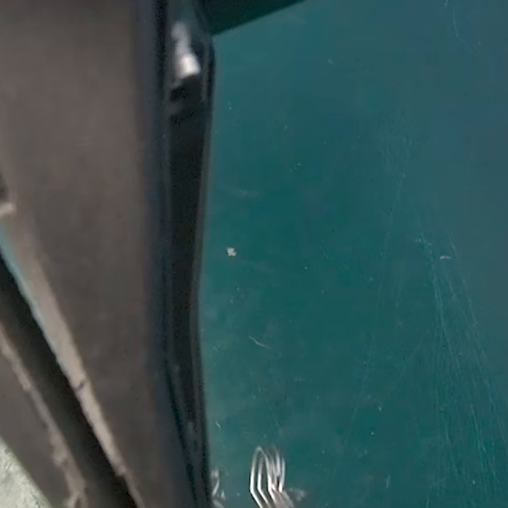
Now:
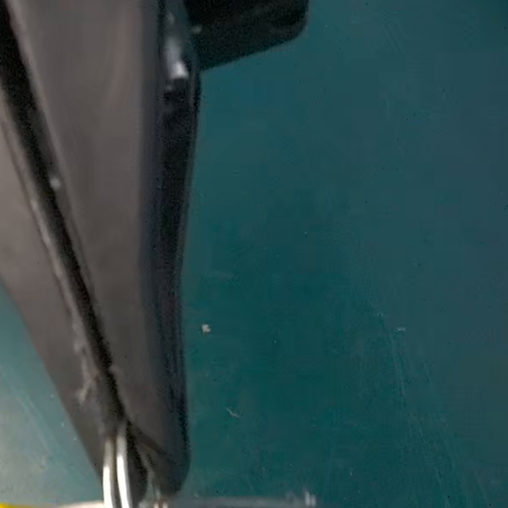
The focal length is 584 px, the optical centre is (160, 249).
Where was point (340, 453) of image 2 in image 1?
[371, 387]
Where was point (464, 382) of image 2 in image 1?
out of view
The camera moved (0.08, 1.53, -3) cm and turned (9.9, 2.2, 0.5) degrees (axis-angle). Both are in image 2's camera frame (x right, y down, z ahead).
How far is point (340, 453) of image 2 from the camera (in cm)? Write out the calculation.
In image 1: (371, 387)
Lens distortion: small, but non-square pixels can throw off triangulation
Estimated depth ≈ 35.7 cm
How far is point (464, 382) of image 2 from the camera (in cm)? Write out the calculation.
In image 1: out of view, so can't triangulate
Estimated depth ≈ 36.6 cm
